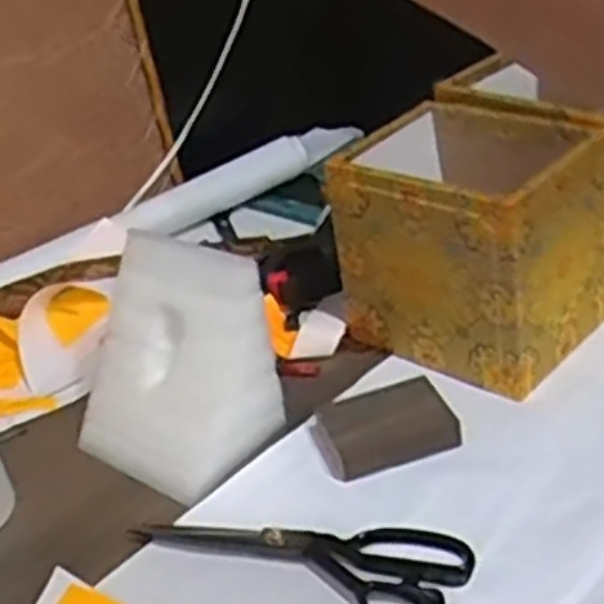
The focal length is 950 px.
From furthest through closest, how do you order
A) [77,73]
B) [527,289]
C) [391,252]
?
[77,73] > [391,252] > [527,289]

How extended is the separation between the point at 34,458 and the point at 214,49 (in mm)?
546

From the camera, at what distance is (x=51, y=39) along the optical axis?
1045mm

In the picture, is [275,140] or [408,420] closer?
[408,420]

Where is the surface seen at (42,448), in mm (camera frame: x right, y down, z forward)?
(-226, 127, 822)

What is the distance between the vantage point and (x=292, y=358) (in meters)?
0.871

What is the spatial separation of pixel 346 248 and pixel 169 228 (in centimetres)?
35.4

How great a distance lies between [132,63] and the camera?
1112 millimetres

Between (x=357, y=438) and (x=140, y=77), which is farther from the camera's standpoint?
(x=140, y=77)

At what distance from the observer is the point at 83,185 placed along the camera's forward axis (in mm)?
1079

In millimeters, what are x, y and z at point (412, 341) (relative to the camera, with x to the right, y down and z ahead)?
(97, 35, 837)

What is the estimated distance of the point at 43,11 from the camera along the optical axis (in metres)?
1.023

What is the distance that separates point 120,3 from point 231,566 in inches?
26.72

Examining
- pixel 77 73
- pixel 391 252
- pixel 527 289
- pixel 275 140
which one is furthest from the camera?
pixel 275 140

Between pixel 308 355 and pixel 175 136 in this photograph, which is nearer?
pixel 308 355

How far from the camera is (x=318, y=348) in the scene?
878mm

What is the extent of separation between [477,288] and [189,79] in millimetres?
546

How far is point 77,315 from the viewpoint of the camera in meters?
0.973

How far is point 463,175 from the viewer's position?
0.875m

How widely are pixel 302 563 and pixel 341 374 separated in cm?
22.9

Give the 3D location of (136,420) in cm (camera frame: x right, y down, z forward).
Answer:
(-13.7, 9.7, 77.9)

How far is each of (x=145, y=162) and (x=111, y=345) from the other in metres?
0.414

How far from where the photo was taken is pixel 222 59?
1.131 meters
